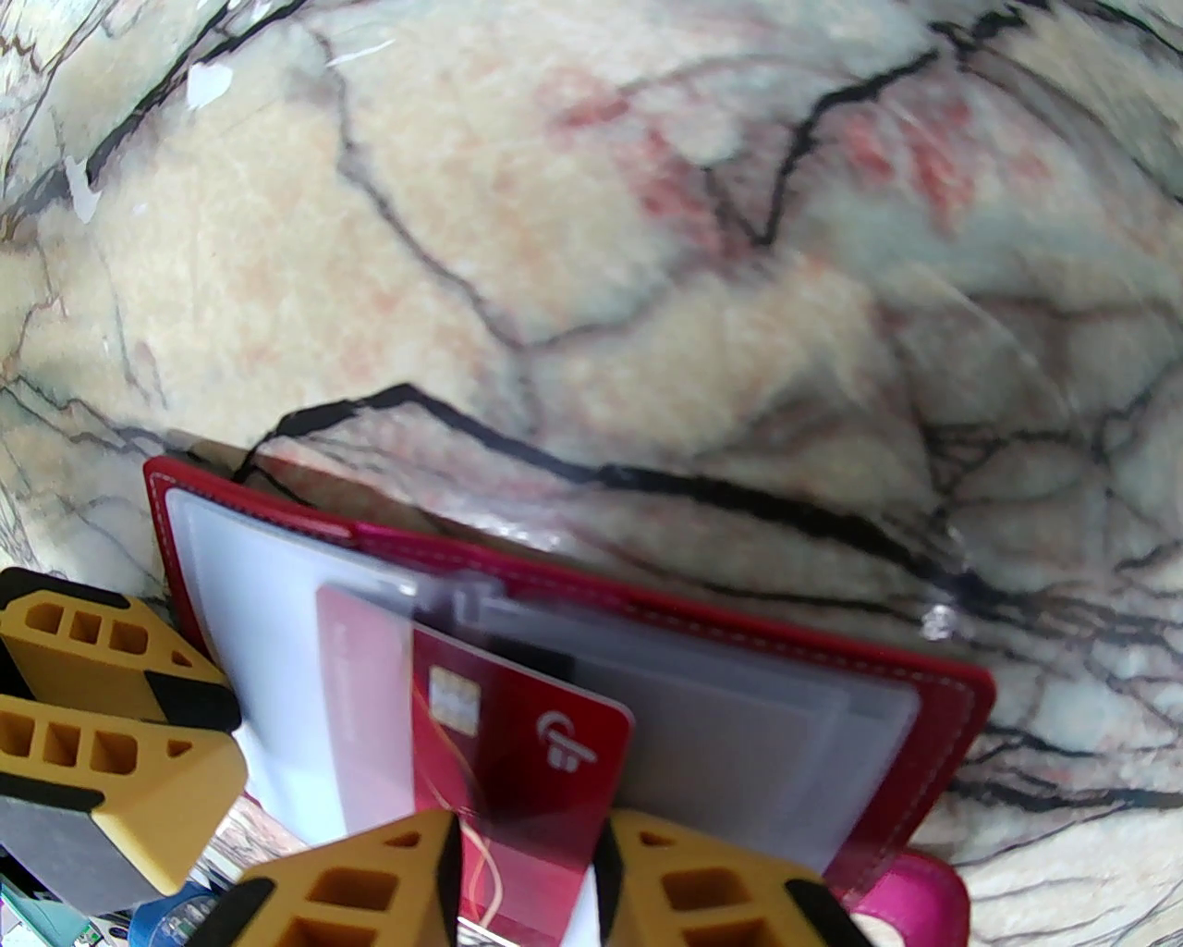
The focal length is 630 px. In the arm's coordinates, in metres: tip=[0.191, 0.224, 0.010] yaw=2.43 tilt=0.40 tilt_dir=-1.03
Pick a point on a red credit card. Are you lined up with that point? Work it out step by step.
Red credit card: pixel (518, 738)
Where the gripper would land: (548, 786)
Gap right in the image ≈ -0.004 m
Gap up in the image ≈ 0.012 m
Image right, in the arm's axes = (cos(yaw), sin(yaw)) = (cos(2.43), sin(2.43)) = (-0.757, 0.653)
Image up, in the arm's axes = (-sin(yaw), cos(yaw)) = (-0.653, -0.757)
Move = gap right × image right + gap up × image up = -0.004 × (-0.757, 0.653) + 0.012 × (-0.653, -0.757) = (-0.005, -0.012) m
New position = tip + move = (0.191, 0.224) + (-0.005, -0.012) = (0.186, 0.212) m
Distance to move = √((-0.005)² + (-0.012)²) = 0.013 m
Lined up (within 0.02 m)? 0.013 < 0.02, so yes
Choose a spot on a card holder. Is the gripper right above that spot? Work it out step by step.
Card holder: pixel (943, 730)
Where the gripper would land: (548, 786)
Gap right in the image ≈ 0.058 m
Gap up in the image ≈ 0.020 m
Image right, in the arm's axes = (cos(yaw), sin(yaw)) = (cos(2.43), sin(2.43)) = (-0.757, 0.653)
Image up, in the arm's axes = (-sin(yaw), cos(yaw)) = (-0.653, -0.757)
Move = gap right × image right + gap up × image up = 0.058 × (-0.757, 0.653) + 0.020 × (-0.653, -0.757) = (-0.057, 0.023) m
New position = tip + move = (0.191, 0.224) + (-0.057, 0.023) = (0.134, 0.247) m
Distance to move = √((-0.057)² + 0.023²) = 0.061 m
Lined up (within 0.02 m)? 0.061 ≥ 0.02, so no
